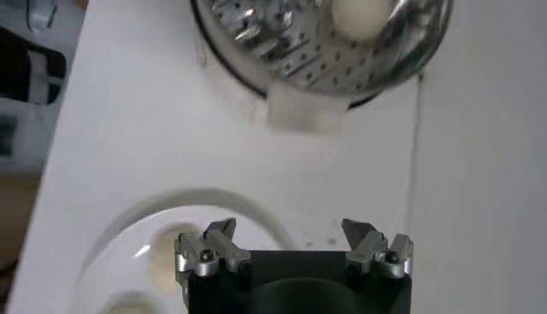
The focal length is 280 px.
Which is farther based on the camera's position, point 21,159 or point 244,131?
point 21,159

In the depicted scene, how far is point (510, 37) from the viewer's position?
410 mm

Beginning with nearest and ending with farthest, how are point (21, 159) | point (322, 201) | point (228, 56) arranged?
point (228, 56), point (322, 201), point (21, 159)

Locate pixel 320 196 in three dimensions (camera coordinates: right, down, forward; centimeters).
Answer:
(7.5, 6.5, 47.3)

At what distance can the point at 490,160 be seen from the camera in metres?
0.402

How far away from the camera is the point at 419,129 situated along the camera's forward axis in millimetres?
525

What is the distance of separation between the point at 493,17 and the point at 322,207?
41.0 cm

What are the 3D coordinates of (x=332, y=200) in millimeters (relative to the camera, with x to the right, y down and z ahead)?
(96, 73, 477)

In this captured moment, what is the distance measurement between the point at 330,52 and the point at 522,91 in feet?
0.902

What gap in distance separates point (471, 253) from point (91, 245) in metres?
0.546

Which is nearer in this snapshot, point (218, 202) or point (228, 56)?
point (228, 56)

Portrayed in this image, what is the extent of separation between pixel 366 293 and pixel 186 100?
1.273 ft

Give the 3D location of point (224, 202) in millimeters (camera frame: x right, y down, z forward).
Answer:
(-82, 69, 436)

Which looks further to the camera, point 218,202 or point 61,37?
point 61,37

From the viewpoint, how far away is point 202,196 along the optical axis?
43.0 cm

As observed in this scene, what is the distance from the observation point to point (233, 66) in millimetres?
318

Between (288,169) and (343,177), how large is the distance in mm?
99

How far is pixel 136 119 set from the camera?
16.51 inches

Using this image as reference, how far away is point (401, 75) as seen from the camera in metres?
0.290

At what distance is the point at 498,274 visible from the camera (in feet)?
1.191

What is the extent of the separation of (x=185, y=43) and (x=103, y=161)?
22.0 cm

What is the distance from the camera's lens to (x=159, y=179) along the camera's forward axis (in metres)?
0.419

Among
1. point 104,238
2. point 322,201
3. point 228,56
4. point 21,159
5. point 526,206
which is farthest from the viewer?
point 21,159
